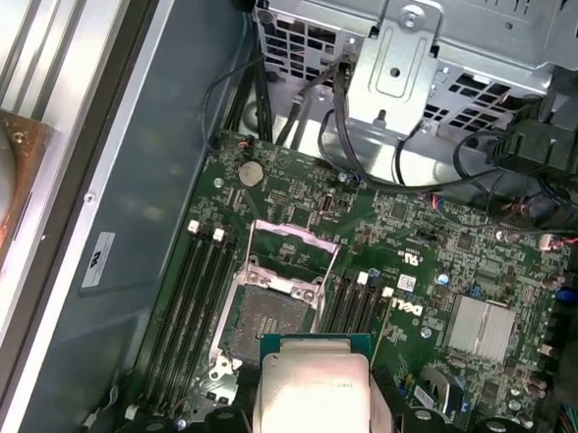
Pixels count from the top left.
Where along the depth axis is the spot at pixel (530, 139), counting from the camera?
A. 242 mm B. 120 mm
A.
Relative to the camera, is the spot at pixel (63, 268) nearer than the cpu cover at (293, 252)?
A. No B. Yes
B.
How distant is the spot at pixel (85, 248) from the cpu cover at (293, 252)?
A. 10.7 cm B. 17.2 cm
B.
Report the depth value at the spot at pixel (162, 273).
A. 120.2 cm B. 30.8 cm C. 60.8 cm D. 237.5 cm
B.
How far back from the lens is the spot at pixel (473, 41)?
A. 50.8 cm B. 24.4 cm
B.
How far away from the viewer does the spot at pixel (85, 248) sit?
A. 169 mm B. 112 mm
A.
